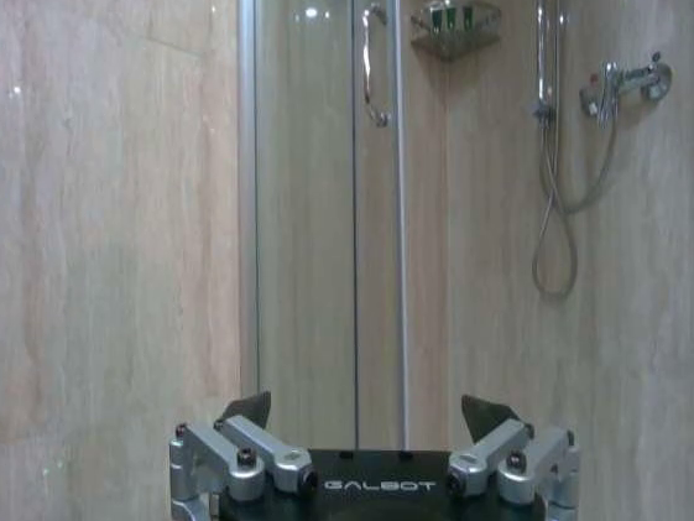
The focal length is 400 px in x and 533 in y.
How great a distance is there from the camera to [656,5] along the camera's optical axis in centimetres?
103.4

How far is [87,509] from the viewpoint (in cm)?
74.8

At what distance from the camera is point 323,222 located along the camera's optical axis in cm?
76.4

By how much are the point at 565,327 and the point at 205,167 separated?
1038 millimetres

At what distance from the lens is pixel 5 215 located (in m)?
0.678

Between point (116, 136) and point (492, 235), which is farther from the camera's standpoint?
point (492, 235)

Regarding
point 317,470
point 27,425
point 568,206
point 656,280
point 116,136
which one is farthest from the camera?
point 568,206

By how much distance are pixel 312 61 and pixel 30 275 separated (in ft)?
1.939

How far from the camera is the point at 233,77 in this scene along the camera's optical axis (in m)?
0.947

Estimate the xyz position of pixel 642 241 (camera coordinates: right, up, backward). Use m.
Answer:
(0.767, 0.036, -1.040)

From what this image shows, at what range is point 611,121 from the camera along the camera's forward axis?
43.07 inches

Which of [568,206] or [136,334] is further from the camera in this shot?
[568,206]

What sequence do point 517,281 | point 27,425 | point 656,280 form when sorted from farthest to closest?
point 517,281 → point 656,280 → point 27,425

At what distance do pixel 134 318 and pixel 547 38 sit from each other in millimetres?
1263

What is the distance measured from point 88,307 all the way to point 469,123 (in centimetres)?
121.6

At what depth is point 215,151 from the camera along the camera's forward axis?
0.917 meters

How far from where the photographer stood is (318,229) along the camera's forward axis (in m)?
0.774

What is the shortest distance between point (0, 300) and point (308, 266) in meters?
0.526

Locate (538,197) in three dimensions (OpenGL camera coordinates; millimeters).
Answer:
(589, 146, -1239)

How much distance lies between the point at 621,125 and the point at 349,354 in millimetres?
916

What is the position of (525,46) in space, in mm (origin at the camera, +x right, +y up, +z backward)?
(565, 511, -1283)

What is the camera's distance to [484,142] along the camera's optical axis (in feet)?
4.528

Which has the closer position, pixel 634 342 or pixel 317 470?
pixel 317 470
